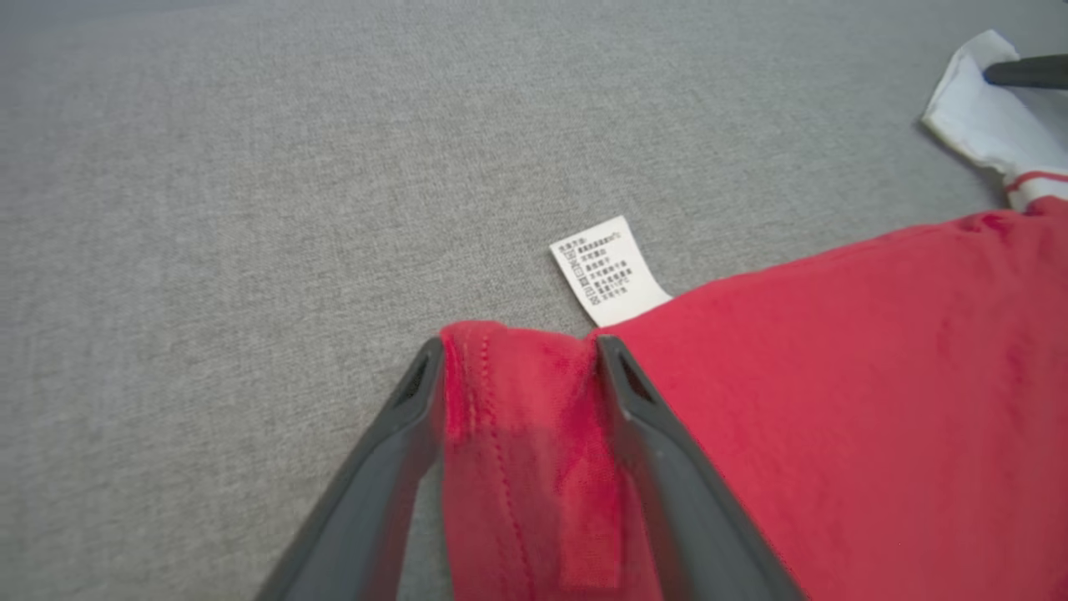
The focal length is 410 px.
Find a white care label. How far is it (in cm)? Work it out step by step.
Pixel: (609, 270)
Opposite edges: (584, 230), (634, 316)
Apparent span = sqrt((634 - 584)**2 + (316 - 230)**2) = 99 px
True span ~ 3.1 cm
Distance from the camera = focal length * true span / apparent span = 410 * 3.1 / 99 = 12.8 cm
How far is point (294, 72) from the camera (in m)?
0.146
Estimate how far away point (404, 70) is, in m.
0.152
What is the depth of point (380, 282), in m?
0.113
